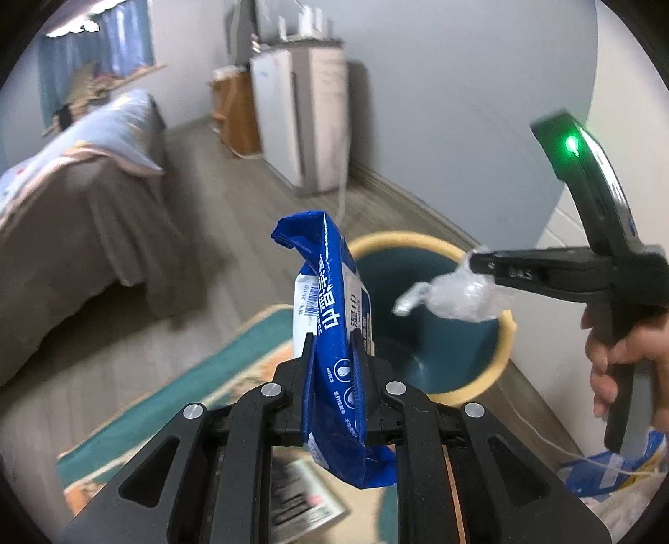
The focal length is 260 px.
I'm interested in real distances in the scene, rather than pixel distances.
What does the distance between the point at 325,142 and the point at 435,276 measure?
68.1cm

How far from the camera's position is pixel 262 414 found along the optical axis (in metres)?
0.063

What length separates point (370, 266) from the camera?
1.267 feet

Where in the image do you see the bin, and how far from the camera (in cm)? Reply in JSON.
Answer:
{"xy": [506, 335], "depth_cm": 26.6}

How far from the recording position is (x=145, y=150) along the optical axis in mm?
606

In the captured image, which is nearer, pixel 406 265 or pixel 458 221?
pixel 406 265

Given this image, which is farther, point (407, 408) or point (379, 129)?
point (379, 129)

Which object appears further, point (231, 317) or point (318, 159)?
point (318, 159)

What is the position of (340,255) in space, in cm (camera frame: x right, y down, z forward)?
(0.2, -1.1, 12.8)

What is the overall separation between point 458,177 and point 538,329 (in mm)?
447

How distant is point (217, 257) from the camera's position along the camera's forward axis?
748 millimetres

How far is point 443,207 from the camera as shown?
0.721 meters

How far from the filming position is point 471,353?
0.342 m

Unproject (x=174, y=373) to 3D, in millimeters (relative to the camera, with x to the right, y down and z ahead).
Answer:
(-383, 229, 493)

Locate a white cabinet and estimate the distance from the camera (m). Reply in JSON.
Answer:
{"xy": [301, 121], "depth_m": 0.743}

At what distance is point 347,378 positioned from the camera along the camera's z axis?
0.100 meters

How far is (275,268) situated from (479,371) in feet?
1.916

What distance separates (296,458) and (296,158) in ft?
2.849

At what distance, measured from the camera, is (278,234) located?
144mm

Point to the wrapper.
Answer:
[452, 297]
